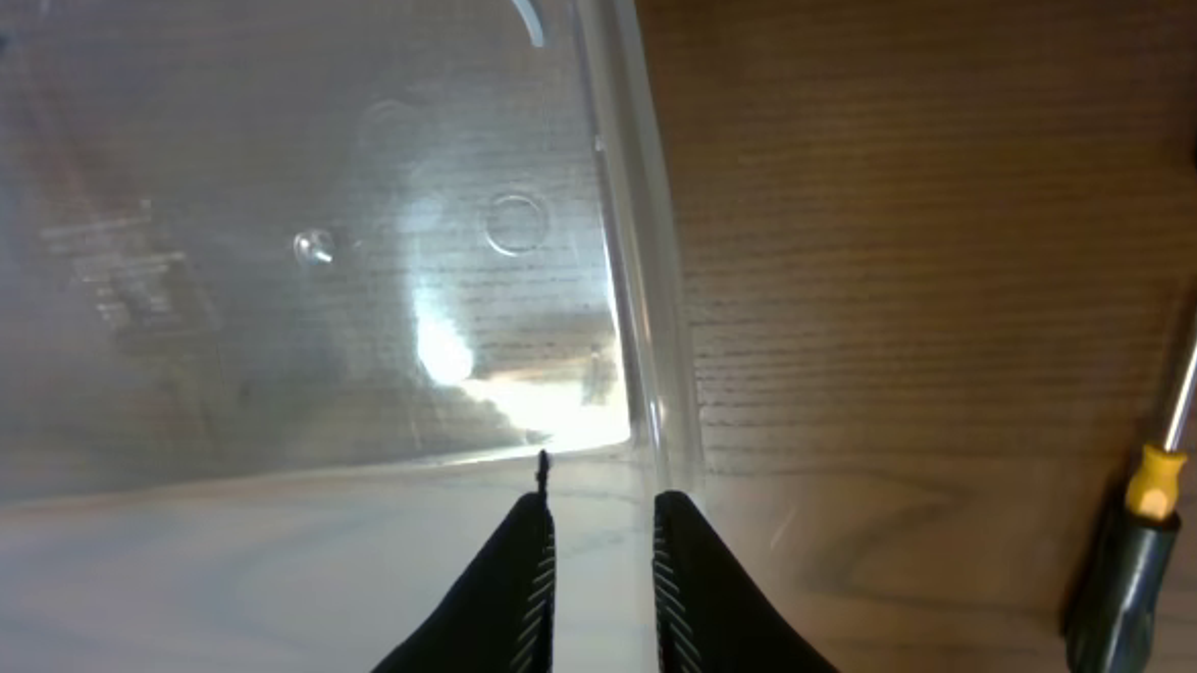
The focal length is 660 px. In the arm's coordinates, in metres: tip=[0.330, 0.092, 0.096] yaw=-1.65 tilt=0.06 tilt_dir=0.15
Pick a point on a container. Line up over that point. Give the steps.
Container: pixel (319, 262)
Spot straight below the gripper: (608, 286)
Gap right in the picture: about -0.088 m
Gap up in the picture: about 0.007 m
Picture right, in the arm's axes = (cos(yaw), sin(yaw)) = (cos(-1.65), sin(-1.65)) = (-0.079, -0.997)
Picture up, in the arm's axes = (-sin(yaw), cos(yaw)) = (0.997, -0.079)
Move = gap right * picture right + gap up * picture up = -0.088 * (-0.079, -0.997) + 0.007 * (0.997, -0.079) = (0.014, 0.087) m
Goal = tip + move = (0.330, 0.092) + (0.014, 0.087) = (0.344, 0.179) m
Length of the move = sqrt(0.014^2 + 0.087^2) = 0.088 m
Lined up before the move (within 0.02 m)? 0.088 >= 0.02, so no
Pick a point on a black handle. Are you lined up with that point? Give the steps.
Black handle: pixel (1112, 610)
Spot straight below the gripper: (608, 286)
Gap right in the picture: about 0.169 m
Gap up in the picture: about -0.109 m
Picture right, in the arm's axes = (cos(yaw), sin(yaw)) = (cos(-1.65), sin(-1.65)) = (-0.079, -0.997)
Picture up, in the arm's axes = (-sin(yaw), cos(yaw)) = (0.997, -0.079)
Move = gap right * picture right + gap up * picture up = 0.169 * (-0.079, -0.997) + (-0.109) * (0.997, -0.079) = (-0.122, -0.160) m
Goal = tip + move = (0.330, 0.092) + (-0.122, -0.160) = (0.208, -0.068) m
Length of the move = sqrt((-0.122)^2 + (-0.160)^2) = 0.201 m
Lined up (within 0.02 m)? 0.201 >= 0.02, so no
